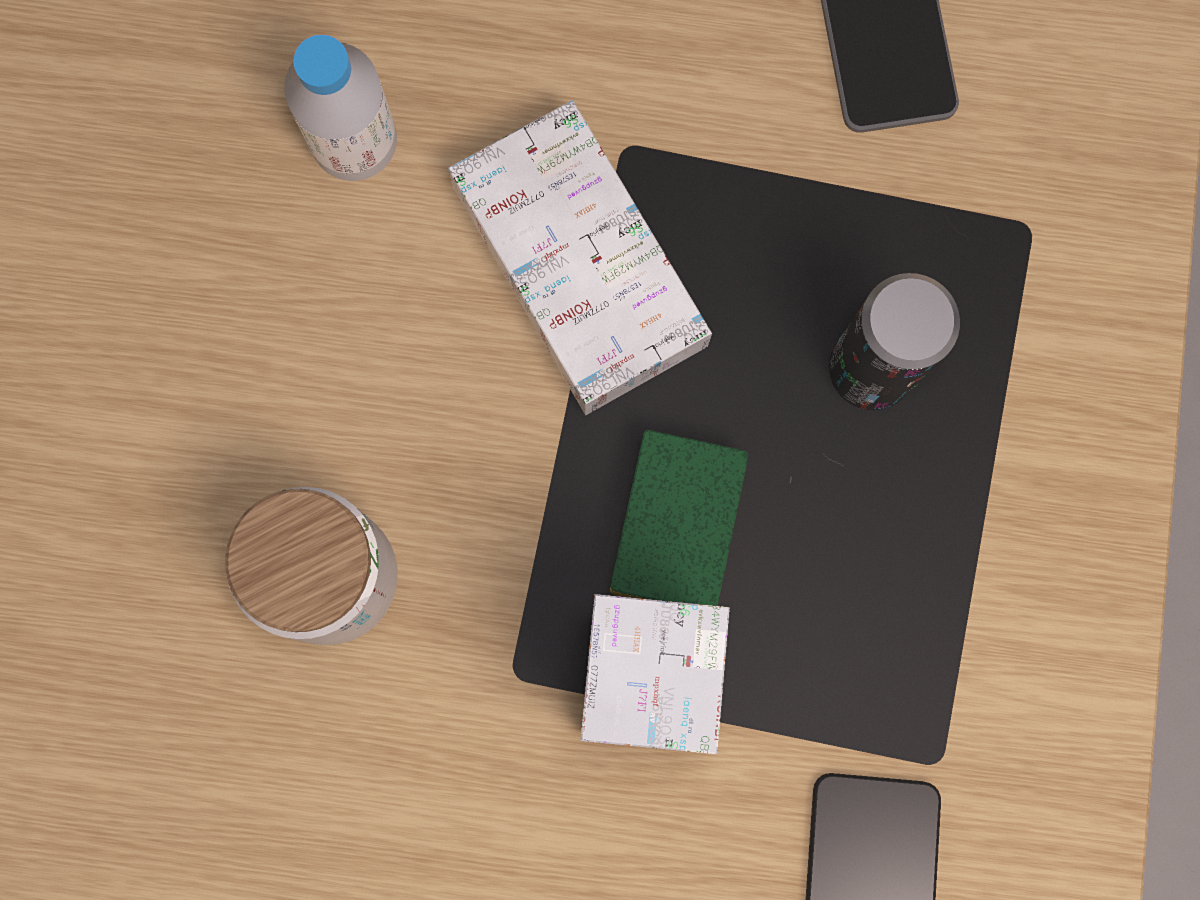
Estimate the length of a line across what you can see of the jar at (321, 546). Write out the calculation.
Real size ≈ 8.0 cm
Opposite edges: (278, 634), (345, 499)
Size in the image = √((345 - 278)² + (634 - 499)²) = 151 px
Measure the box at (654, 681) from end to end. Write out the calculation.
Real size ≈ 7.1 cm
Opposite edges: (648, 747), (663, 601)
Size in the image = √((663 - 648)² + (747 - 601)²) = 147 px
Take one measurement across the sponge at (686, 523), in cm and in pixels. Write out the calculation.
Real size ≈ 6.3 cm
Opposite edges: (627, 511), (732, 533)
Size in the image = √((732 - 627)² + (533 - 511)²) = 107 px
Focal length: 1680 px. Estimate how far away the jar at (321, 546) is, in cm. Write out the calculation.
Distance = focal length × real size / size in the image = 1680 × 8.0 / 151 = 89.0 cm
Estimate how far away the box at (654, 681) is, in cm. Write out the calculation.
Distance = focal length × real size / size in the image = 1680 × 7.1 / 147 = 81.1 cm
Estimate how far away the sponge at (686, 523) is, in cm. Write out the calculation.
Distance = focal length × real size / size in the image = 1680 × 6.3 / 107 = 98.9 cm
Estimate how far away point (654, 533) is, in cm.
98.2
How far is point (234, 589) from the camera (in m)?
0.893
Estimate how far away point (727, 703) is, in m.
1.000
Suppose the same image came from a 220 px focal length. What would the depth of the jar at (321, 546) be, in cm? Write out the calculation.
Distance = focal length × real size / size in the image = 220 × 8.0 / 151 = 11.7 cm
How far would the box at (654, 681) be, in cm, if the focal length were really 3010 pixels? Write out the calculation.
Distance = focal length × real size / size in the image = 3010 × 7.1 / 147 = 145.4 cm
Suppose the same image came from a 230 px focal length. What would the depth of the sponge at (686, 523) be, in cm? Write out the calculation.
Distance = focal length × real size / size in the image = 230 × 6.3 / 107 = 13.5 cm
